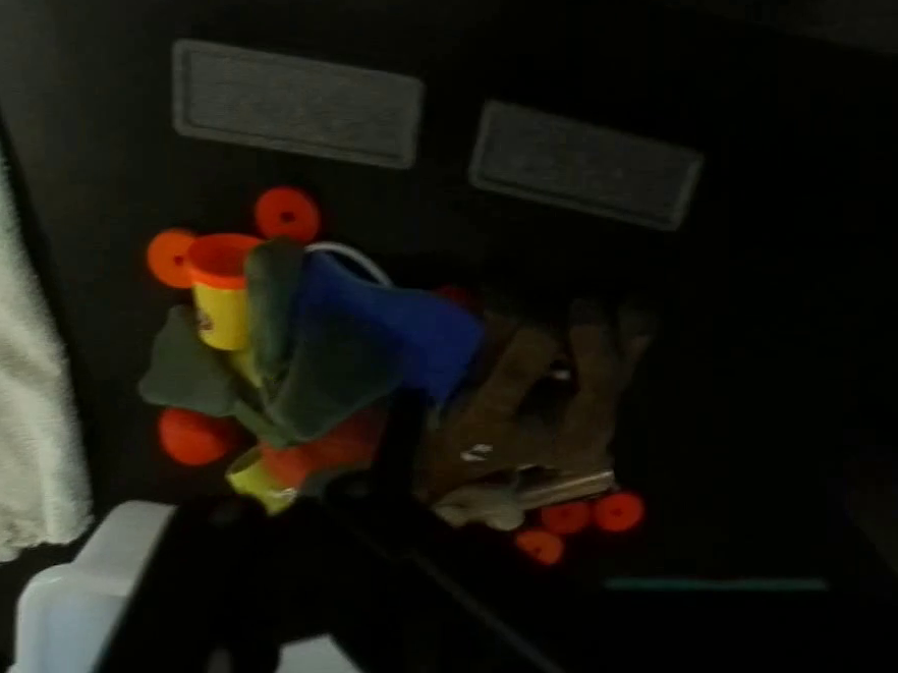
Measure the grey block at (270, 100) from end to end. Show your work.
Actual span ~ 12.8 cm
Edges: (173, 85), (419, 124)
Span in the image = sqrt((419 - 173)**2 + (124 - 85)**2) = 249 px
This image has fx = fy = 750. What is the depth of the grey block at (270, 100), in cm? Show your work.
Distance = focal length * actual span / span in the image = 750 * 12.8 / 249 = 38.6 cm
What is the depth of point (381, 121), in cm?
39.1
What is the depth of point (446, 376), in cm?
43.7
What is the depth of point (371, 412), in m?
0.428
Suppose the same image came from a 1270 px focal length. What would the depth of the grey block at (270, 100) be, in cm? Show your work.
Distance = focal length * actual span / span in the image = 1270 * 12.8 / 249 = 65.3 cm
